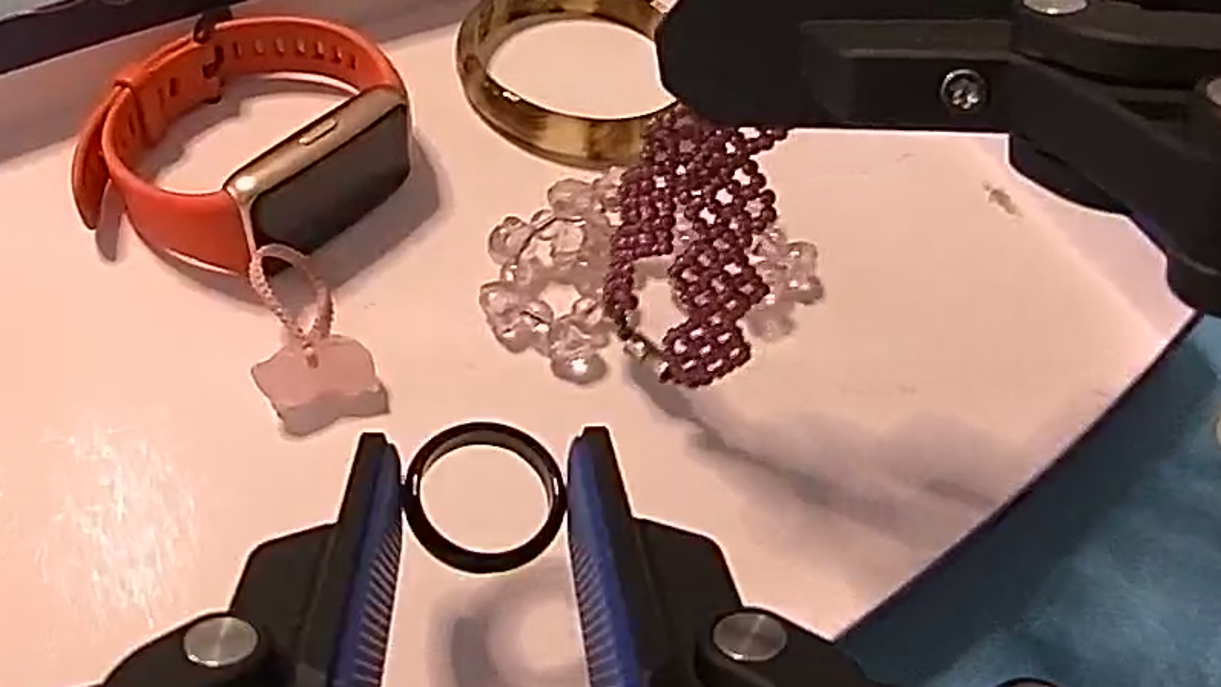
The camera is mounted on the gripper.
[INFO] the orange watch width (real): 3 inches
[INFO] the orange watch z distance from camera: 7 inches
